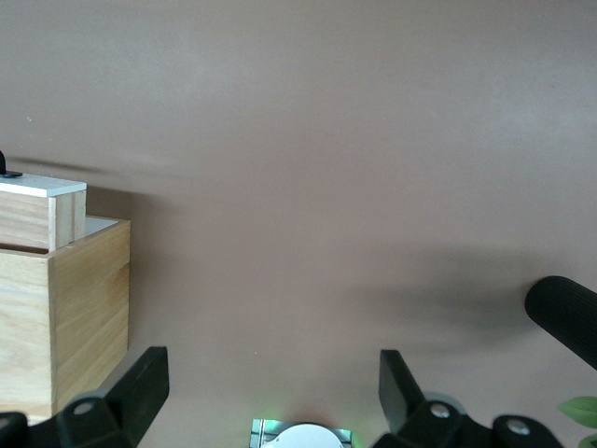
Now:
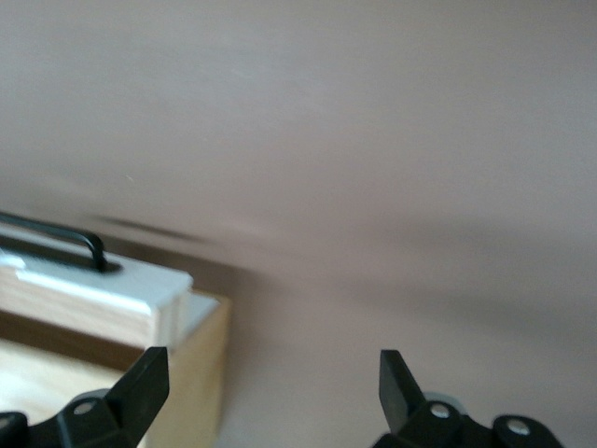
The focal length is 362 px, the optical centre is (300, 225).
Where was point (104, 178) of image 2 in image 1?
[4, 119]
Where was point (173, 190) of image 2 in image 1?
[72, 128]
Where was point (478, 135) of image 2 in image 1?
[311, 75]
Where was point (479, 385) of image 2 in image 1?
[333, 274]
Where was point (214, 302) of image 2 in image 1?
[113, 222]
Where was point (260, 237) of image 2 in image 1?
[151, 165]
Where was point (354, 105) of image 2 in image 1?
[217, 52]
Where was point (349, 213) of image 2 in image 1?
[221, 140]
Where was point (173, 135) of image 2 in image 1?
[68, 79]
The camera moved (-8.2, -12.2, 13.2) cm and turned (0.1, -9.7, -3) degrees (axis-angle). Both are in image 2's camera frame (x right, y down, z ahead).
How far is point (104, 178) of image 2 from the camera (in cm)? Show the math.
Match in image 1: (4, 119)
Lens distortion: small
Corrected for the turn = (4, 119) rotated by (-0.1, 9.7, 3) degrees = (100, 119)
Disparity in y = 119 - 178 = -59 px
Pixels from centre = 119 - 225 = -106 px
Depth = (focal length * move down - pixels from centre * move ahead) / disparity = (362 * (-12.2) - (-106) * 13.2) / (-59) = (-4416.4 - (-1399.2)) / (-59) = -3017.2 / (-59) = 51.1 cm
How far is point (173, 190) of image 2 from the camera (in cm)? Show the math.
Match in image 1: (72, 128)
Lens distortion: small
Corrected for the turn = (72, 128) rotated by (-0.1, 9.7, 3) degrees = (155, 127)
Disparity in y = 127 - 190 = -63 px
Pixels from centre = 127 - 225 = -98 px
Depth = (focal length * move down - pixels from centre * move ahead) / disparity = (362 * (-12.2) - (-98) * 13.2) / (-63) = (-4416.4 - (-1293.6)) / (-63) = -3122.8 / (-63) = 49.6 cm
